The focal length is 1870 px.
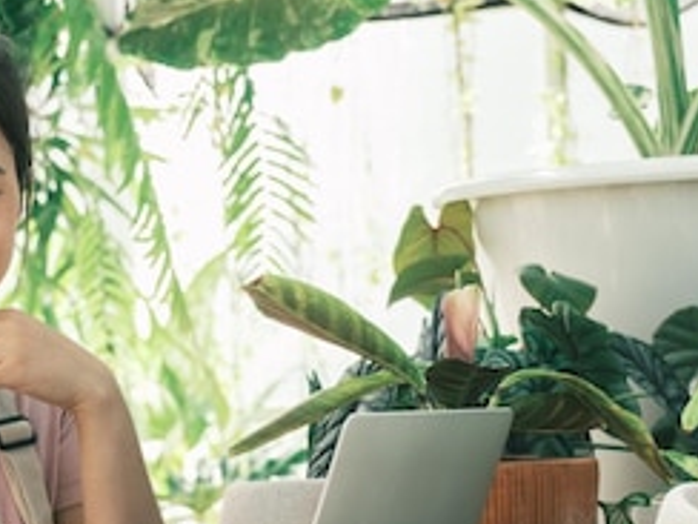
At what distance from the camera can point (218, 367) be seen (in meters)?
3.98

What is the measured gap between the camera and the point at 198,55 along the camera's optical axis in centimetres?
211

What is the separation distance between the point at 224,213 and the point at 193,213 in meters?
1.25

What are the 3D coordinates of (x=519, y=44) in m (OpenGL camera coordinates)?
(0.38, 0.48, -4.18)

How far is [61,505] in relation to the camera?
1.55 metres

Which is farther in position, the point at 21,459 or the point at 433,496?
the point at 21,459

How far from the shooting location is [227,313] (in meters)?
4.03

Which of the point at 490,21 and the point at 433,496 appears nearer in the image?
the point at 433,496

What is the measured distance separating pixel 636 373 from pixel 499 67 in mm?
2662

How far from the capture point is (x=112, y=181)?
2.60 meters

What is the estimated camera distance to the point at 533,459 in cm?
129

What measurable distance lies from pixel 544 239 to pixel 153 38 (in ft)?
1.82

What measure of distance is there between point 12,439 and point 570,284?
471 millimetres

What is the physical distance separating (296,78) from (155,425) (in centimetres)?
95

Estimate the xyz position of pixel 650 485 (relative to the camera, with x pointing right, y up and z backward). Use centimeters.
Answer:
(27, -20, -166)

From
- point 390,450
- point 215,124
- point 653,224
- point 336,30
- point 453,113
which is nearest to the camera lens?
point 390,450

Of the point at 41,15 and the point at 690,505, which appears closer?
the point at 690,505

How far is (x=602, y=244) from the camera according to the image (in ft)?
5.66

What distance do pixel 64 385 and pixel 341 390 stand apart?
0.22 m

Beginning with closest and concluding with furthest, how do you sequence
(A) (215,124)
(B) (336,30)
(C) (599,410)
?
(C) (599,410) → (B) (336,30) → (A) (215,124)

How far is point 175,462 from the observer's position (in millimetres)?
4019

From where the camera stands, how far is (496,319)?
1781 millimetres

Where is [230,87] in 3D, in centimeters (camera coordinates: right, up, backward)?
(-17, 24, -261)
